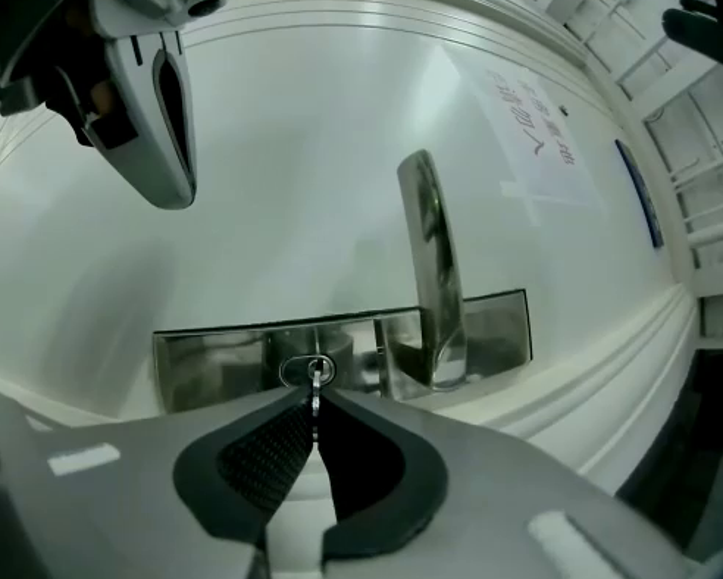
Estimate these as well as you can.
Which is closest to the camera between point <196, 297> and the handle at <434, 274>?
The handle at <434, 274>
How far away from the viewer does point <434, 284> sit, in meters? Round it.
0.11 meters
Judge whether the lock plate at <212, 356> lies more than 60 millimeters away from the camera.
Yes
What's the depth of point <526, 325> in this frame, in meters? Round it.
0.19 meters
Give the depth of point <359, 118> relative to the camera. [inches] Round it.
8 inches
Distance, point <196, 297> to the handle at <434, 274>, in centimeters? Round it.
17 centimeters
